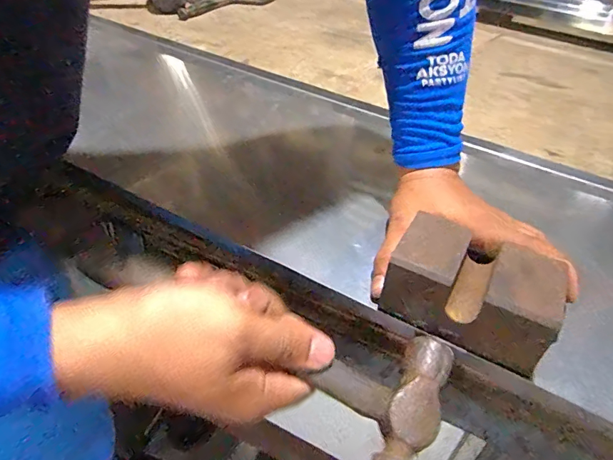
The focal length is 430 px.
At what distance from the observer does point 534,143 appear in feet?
1.79

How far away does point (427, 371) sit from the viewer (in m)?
0.26

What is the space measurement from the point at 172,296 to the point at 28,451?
1.539 ft

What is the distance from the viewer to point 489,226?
0.32m

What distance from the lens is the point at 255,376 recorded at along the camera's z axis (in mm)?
233

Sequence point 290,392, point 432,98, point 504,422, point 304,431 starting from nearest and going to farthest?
point 290,392 < point 504,422 < point 432,98 < point 304,431

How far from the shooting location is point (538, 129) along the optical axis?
0.58 m

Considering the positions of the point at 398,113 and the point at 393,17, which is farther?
the point at 398,113

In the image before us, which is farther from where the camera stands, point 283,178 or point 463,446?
point 283,178

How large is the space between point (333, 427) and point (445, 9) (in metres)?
0.44

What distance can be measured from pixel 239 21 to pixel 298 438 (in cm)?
74.7

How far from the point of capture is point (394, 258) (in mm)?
271

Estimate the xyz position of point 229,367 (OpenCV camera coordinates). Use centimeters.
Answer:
(-3.8, 6.9, 21.7)

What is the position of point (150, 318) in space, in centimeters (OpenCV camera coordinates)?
(-7.6, 4.3, 21.7)

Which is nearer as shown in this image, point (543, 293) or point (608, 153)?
point (543, 293)

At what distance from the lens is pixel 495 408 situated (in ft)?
0.99

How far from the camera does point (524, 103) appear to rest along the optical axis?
65.1cm

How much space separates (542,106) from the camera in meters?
0.64

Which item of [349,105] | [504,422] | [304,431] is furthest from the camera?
[349,105]

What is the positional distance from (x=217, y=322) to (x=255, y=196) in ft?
1.43

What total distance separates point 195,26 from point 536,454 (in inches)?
32.46

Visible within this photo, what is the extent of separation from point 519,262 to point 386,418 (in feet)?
0.43

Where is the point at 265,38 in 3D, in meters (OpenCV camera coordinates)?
(-0.074, -0.348, 0.783)
